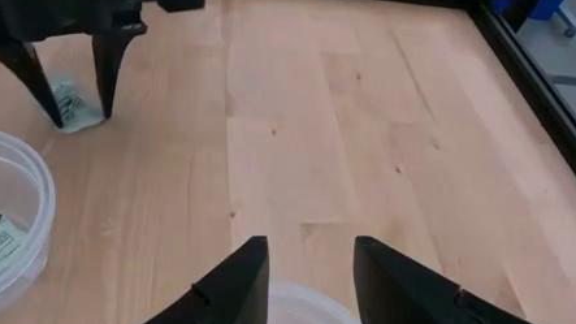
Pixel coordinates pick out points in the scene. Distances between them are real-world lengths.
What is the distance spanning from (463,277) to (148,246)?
0.673 ft

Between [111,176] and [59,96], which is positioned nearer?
[111,176]

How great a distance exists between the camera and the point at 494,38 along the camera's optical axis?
0.488 m

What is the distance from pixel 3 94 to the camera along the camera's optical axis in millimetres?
302

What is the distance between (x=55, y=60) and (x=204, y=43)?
127mm

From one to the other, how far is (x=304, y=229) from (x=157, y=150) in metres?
0.119

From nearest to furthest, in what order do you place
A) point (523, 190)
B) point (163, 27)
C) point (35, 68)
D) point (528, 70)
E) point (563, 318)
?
point (35, 68)
point (563, 318)
point (523, 190)
point (163, 27)
point (528, 70)

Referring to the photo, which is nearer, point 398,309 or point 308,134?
point 398,309

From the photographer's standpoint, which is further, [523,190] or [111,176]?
[523,190]

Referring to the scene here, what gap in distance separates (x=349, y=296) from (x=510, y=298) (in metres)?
0.111

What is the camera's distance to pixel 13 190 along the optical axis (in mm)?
229

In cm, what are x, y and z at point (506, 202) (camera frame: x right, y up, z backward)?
(17.0, -3.2, -33.5)

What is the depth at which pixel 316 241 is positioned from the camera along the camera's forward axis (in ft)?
0.905

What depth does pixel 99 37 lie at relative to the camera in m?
0.262

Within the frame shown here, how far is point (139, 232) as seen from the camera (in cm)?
25.4

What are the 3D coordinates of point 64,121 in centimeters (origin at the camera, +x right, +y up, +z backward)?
(-16.1, 2.9, -29.4)

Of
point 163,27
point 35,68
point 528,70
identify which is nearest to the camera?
point 35,68

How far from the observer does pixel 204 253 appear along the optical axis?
0.832ft

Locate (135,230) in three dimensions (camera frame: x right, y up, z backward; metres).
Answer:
(-0.094, -0.043, -0.254)

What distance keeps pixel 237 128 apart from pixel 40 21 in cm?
16.1

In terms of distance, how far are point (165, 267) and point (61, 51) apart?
0.719 feet

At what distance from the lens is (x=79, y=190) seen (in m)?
0.264

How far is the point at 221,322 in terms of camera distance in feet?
0.200
